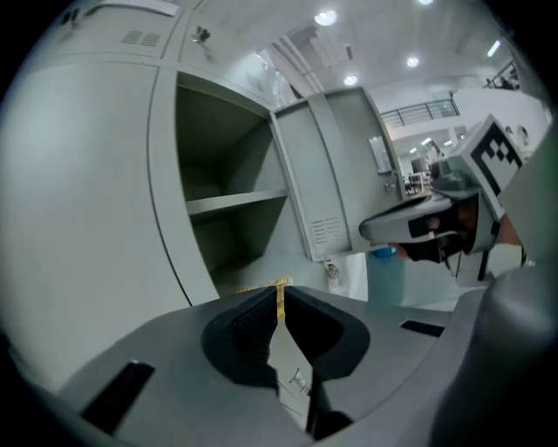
> How far apart are the point at 294,192 and the point at 299,173 in real space, point to point?
1. 2.4 centimeters 2. 5.1 centimeters
2
> Please give distance of the point at 163,223 from the point at 212,231.
1. 46.5 centimeters 2. 91.0 centimeters
1
> Please tell me the depth of the point at 294,192 as seen from the camera.
1. 15.9 centimeters 2. 11.3 centimeters 3. 22.3 centimeters 4. 31.3 centimeters
4
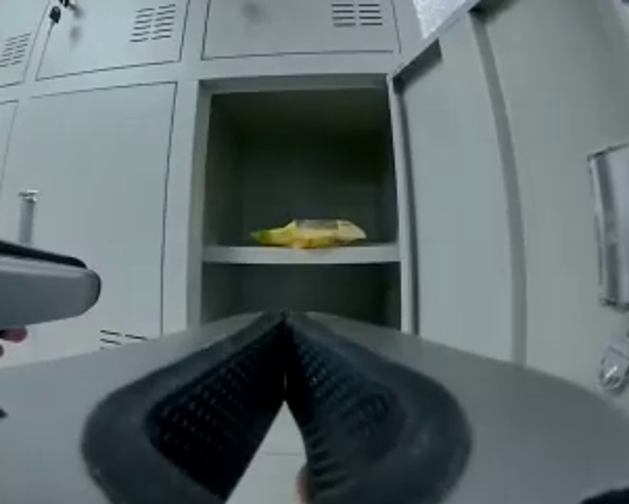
> How far apart are the packet near 308,231 and the point at 274,19 in real space, point to point?
1. 18.0 centimeters 2. 28.1 centimeters 3. 11.6 centimeters 4. 7.4 centimeters
2
> Please give distance of the point at 233,281 from the point at 373,233.
1. 49.8 centimeters 2. 22.6 centimeters 3. 33.6 centimeters
3
> Please tell me the depth of the point at 233,281 as seen from the camera.
1. 109.9 centimeters 2. 68.3 centimeters
2
